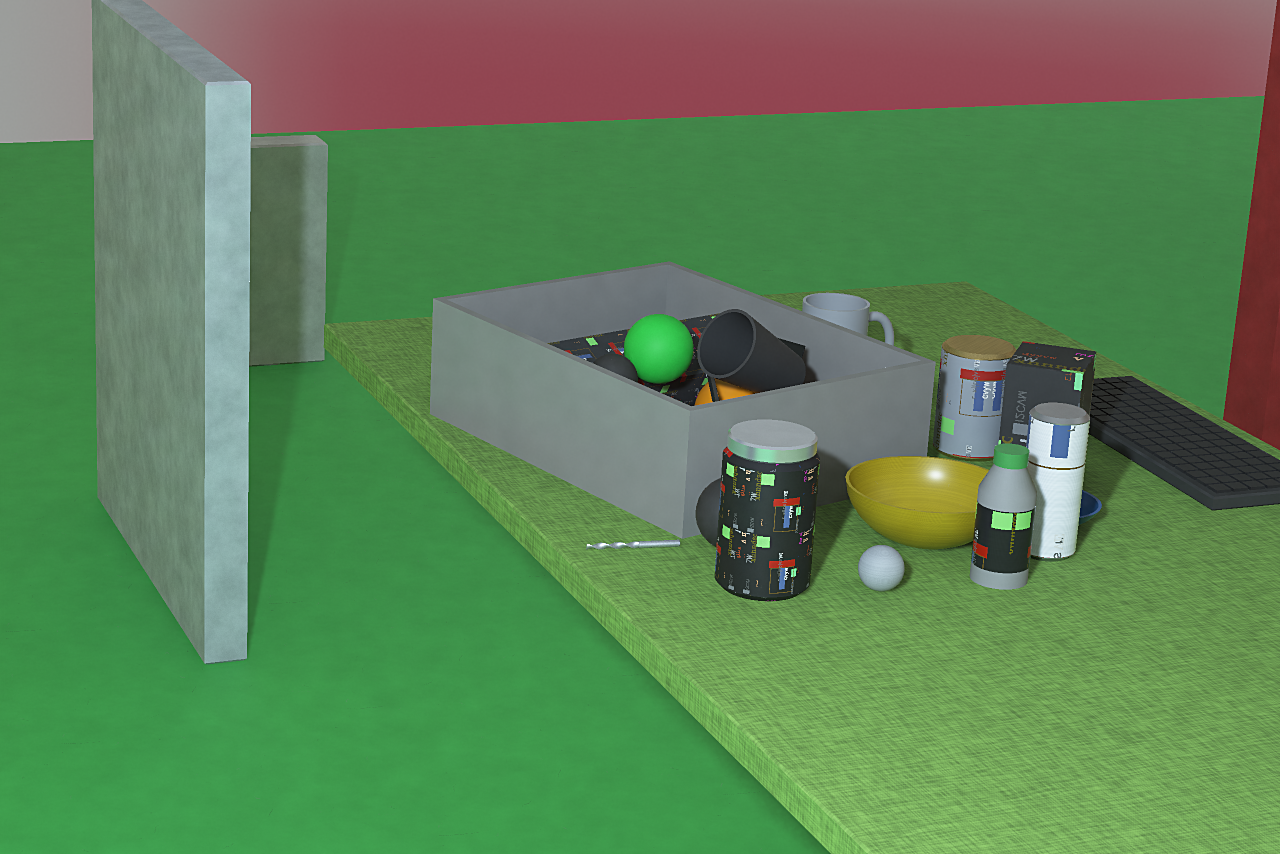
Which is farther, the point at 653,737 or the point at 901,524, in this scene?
the point at 653,737

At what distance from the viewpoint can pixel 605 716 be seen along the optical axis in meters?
3.691

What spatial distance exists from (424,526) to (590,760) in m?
0.880

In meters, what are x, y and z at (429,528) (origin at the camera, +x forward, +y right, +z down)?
(4.335, -0.339, 0.164)

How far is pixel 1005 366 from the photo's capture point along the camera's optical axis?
261.2 centimetres

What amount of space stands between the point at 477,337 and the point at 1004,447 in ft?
1.845

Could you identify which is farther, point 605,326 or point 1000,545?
point 605,326

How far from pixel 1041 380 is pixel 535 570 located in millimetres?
1764

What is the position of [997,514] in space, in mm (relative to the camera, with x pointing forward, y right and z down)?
(2302, 306, 75)

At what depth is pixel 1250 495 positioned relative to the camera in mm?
2551

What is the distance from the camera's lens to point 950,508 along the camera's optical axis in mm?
2473

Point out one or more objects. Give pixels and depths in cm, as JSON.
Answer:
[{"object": "keyboard", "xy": [1182, 446], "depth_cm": 266.5}, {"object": "cup", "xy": [747, 354], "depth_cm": 256.2}]

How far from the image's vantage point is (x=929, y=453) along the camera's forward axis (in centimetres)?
265.6

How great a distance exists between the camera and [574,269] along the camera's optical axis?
5873 mm

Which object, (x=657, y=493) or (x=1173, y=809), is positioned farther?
(x=657, y=493)

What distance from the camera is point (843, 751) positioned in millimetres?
1997

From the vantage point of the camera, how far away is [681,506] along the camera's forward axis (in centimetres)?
239.0

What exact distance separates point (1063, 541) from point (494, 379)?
1.884 feet
